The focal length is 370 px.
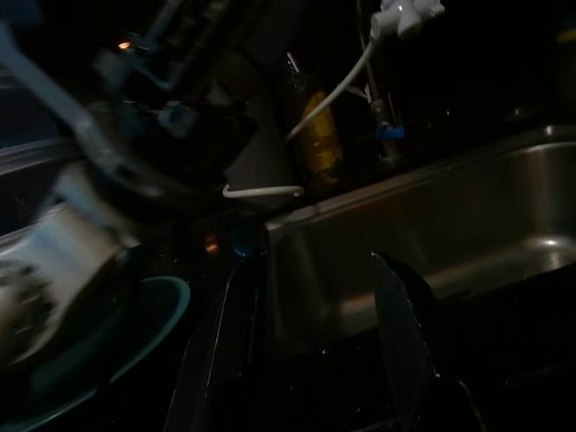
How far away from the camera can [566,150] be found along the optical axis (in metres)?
0.553

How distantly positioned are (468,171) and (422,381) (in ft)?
1.991

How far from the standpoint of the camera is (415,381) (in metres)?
0.071

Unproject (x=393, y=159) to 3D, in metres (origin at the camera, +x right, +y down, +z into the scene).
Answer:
(0.192, -0.088, 0.648)

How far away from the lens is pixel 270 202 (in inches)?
23.38

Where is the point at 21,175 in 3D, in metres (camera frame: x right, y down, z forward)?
(-0.366, -0.048, 0.509)

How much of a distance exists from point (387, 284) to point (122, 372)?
0.249 meters

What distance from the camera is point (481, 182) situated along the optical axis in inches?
23.68

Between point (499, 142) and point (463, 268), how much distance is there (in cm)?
22.1

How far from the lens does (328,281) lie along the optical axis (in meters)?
0.610

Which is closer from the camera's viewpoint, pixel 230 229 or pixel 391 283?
pixel 391 283

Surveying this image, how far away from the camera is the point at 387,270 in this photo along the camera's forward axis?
0.097 metres

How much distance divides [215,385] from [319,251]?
1.789ft

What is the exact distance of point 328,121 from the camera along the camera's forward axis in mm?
637

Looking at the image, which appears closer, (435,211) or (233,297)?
(233,297)

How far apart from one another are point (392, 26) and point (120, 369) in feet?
1.519

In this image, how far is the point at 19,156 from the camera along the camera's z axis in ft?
1.652

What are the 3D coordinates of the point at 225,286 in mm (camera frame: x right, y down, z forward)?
(-14, 18, 85)

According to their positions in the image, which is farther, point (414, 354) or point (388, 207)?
point (388, 207)

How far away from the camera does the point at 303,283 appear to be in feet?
1.924

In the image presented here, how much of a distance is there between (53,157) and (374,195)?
0.496 m
